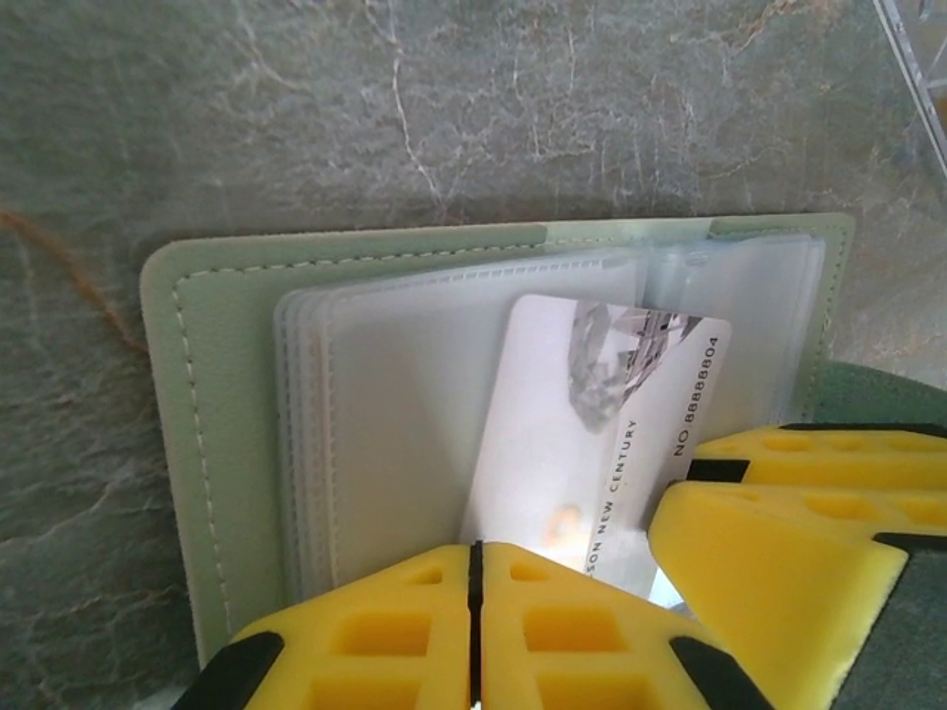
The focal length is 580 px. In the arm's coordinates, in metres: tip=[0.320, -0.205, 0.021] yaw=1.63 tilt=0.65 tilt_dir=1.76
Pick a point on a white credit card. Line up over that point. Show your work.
White credit card: at (592, 429)
Spot straight below the gripper: (434, 535)
Gap right in the picture ≈ 0.025 m
Gap up in the picture ≈ 0.019 m
Picture right, in the arm's axes = (cos(yaw), sin(yaw)) = (cos(1.63), sin(1.63)) = (-0.059, 0.998)
Picture up, in the arm's axes = (-sin(yaw), cos(yaw)) = (-0.998, -0.059)
Move = gap right * picture right + gap up * picture up = 0.025 * (-0.059, 0.998) + 0.019 * (-0.998, -0.059) = (-0.020, 0.024) m
New position = tip + move = (0.320, -0.205) + (-0.020, 0.024) = (0.300, -0.181) m
Distance to move = sqrt((-0.020)^2 + 0.024^2) = 0.031 m
Lined up before moving (within 0.02 m)? 0.031 >= 0.02, so no
